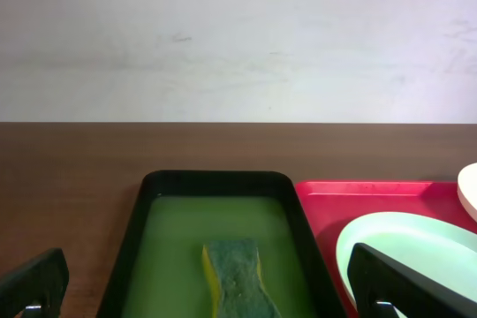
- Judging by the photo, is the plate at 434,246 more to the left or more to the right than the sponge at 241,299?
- right
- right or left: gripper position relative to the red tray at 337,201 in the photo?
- left
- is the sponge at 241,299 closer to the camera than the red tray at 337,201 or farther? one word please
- closer
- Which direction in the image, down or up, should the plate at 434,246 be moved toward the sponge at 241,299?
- down
